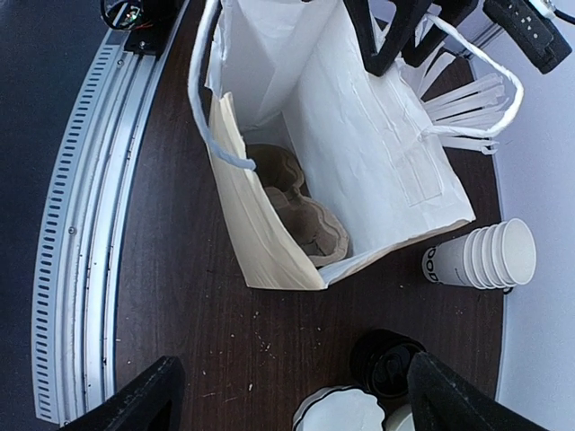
Which is nearer in depth, point (215, 418) or point (469, 396)? Answer in a sentence.
Between point (215, 418) and point (469, 396), the one that comes first in depth is point (469, 396).
Q: distance between point (469, 396) and point (249, 335)? Answer in a sentence.
The vector from point (469, 396) to point (249, 335) has a length of 13.8 inches.
the depth at point (249, 335)? Answer in a sentence.
Relative to the camera, point (249, 335) sits at a depth of 14.8 inches.
I want to know how far point (500, 247) is from the camera. Answer in a sentence.
Measured from the camera, point (500, 247) is 12.2 inches away.
Tell me the distance between the camera and point (205, 398). Answer in a sentence.
In camera coordinates, point (205, 398) has a depth of 13.4 inches.
More than 13 inches between the camera and point (457, 353)?
Yep.
Find the distance between point (407, 360) and the camera. Answer in a sentence.
Along the camera's viewing axis, point (407, 360) is 14.2 inches out.
